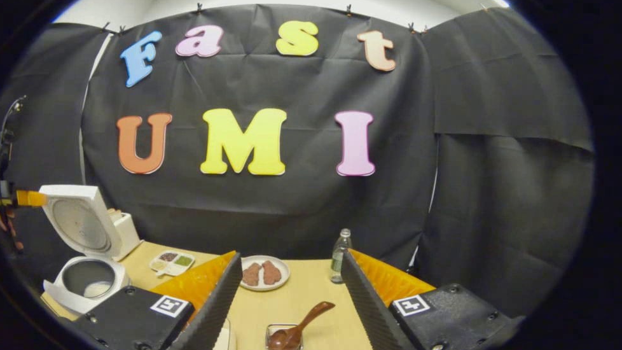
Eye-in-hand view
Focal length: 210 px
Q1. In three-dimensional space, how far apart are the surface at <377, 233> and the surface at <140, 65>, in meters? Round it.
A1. About 1.50 meters, straight-line.

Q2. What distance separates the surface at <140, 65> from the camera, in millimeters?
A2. About 571 millimeters from the camera.

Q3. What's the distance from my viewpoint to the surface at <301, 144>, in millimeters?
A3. 823 millimeters from the camera.

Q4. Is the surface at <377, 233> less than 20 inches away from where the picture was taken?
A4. no

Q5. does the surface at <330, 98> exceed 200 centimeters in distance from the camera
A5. no

